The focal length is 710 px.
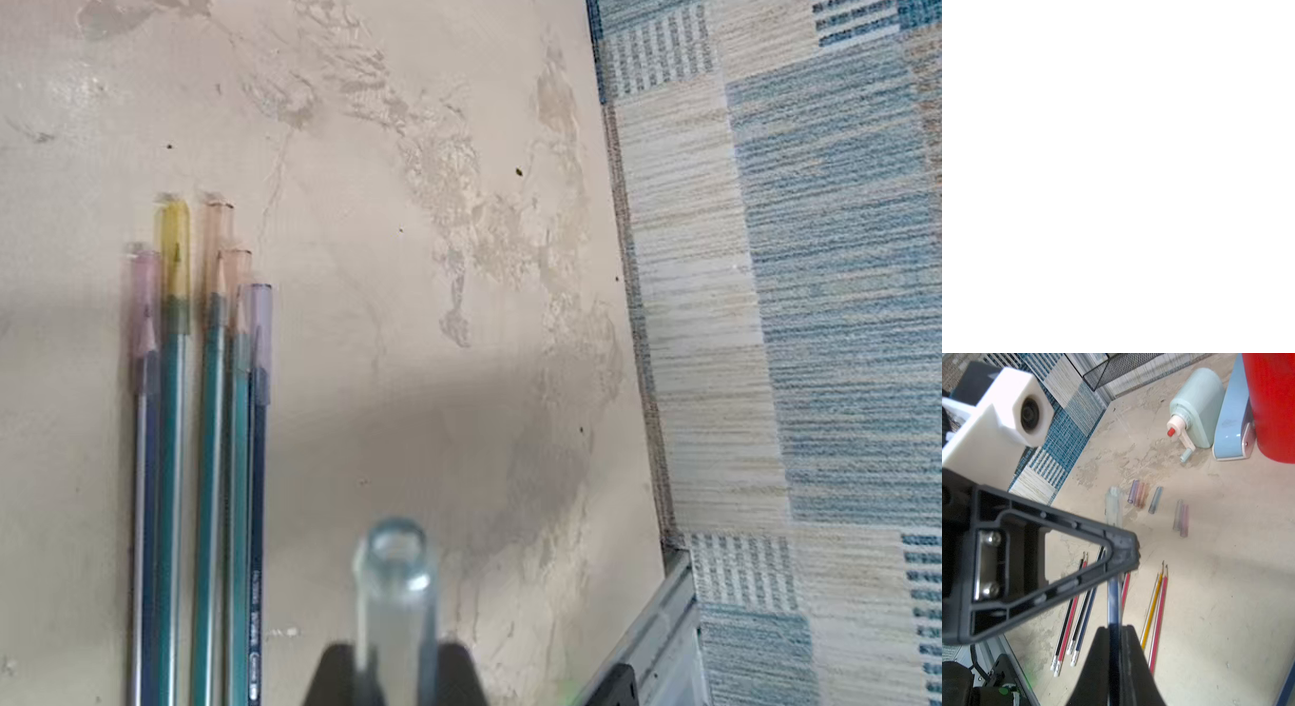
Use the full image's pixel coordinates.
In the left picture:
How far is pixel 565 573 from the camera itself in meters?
0.496

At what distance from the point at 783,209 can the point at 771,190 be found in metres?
0.019

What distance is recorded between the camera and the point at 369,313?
0.344 m

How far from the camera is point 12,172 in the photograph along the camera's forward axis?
20.1 cm

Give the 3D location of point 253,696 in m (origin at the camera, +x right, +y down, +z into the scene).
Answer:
(-0.081, 0.115, 0.263)

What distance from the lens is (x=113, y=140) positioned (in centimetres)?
23.1

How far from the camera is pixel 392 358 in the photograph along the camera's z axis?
357mm

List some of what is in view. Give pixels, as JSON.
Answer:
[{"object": "clear protective cover", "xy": [391, 582]}]

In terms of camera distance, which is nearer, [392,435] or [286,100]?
[286,100]

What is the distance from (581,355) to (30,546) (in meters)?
0.423

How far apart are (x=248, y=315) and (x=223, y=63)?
9.9 centimetres

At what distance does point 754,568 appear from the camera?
723 millimetres

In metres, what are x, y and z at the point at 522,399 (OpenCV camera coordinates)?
(0.030, 0.026, 0.470)

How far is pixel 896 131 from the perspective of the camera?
0.625 meters

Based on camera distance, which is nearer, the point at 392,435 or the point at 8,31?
the point at 8,31

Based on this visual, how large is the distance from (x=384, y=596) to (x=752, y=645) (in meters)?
0.743

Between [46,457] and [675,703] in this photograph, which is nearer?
[46,457]

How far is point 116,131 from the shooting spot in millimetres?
232
